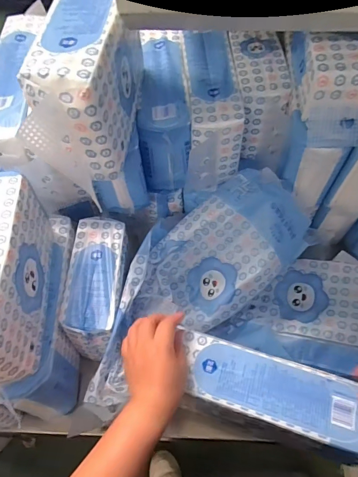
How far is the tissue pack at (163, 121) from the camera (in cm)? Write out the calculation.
Edge pixels: (164, 30), (163, 192)
True size ~ 30.6 cm
Apparent size = sqrt((164 - 163)**2 + (192 - 30)**2) = 162 px
Focal length ~ 360 px
Depth = focal length * true size / apparent size = 360 * 30.6 / 162 = 68.0 cm
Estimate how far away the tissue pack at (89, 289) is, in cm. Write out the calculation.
Edge pixels: (108, 218), (80, 354)
True size ~ 25.8 cm
Apparent size = sqrt((108 - 80)**2 + (354 - 218)**2) = 139 px
Depth = focal length * true size / apparent size = 360 * 25.8 / 139 = 66.8 cm
